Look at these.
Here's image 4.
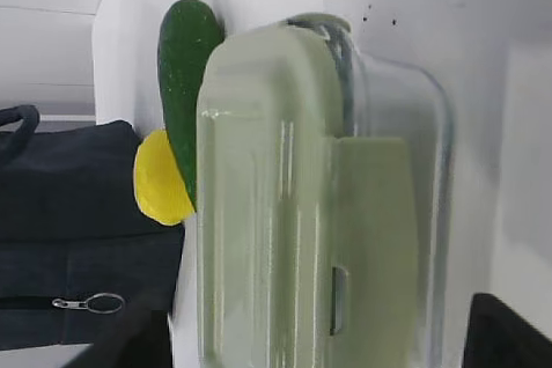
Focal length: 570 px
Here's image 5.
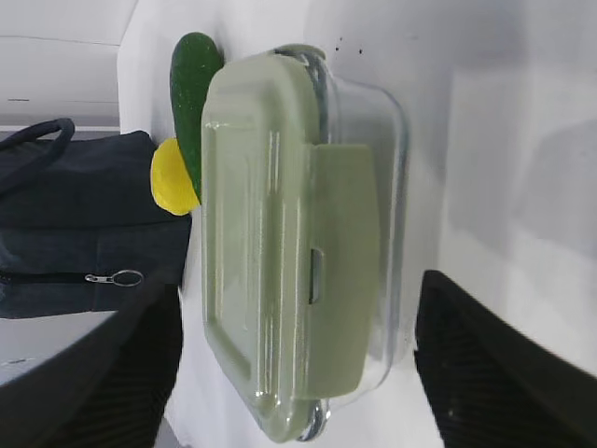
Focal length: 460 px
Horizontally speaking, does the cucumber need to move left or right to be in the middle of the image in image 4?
Right
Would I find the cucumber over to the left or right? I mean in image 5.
Left
